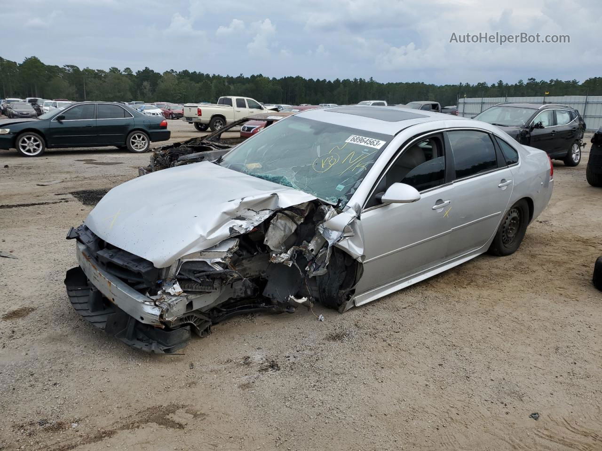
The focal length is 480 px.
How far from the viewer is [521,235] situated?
5.71m

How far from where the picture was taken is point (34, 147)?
12.9 m

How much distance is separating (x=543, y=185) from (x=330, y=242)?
3.46 m

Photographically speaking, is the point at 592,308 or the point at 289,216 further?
the point at 592,308

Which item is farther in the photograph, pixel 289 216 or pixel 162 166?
pixel 162 166

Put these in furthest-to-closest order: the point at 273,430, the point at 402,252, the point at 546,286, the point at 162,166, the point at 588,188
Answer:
the point at 588,188 > the point at 162,166 > the point at 546,286 > the point at 402,252 > the point at 273,430

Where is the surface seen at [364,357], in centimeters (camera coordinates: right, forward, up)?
(46, 347, -96)

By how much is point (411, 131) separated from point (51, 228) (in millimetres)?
4770

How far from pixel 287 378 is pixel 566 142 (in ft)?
40.4

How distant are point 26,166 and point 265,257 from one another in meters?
10.1

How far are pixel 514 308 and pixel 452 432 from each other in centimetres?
198

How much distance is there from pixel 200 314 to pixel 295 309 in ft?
2.98

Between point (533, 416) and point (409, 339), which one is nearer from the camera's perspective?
point (533, 416)

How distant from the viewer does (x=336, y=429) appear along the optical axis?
107 inches

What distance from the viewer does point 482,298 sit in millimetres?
4547

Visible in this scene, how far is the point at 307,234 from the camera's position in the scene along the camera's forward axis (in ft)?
12.1

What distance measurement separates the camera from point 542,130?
1176 centimetres

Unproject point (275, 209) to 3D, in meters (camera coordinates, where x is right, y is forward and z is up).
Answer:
(-0.19, 3.47, 0.11)

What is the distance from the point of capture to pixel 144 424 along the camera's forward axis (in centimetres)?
270

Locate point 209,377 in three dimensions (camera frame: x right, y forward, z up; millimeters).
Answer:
(-606, 3154, -999)

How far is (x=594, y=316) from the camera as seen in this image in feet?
14.0

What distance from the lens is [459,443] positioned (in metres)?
2.68

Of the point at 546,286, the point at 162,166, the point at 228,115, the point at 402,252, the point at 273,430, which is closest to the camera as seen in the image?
the point at 273,430
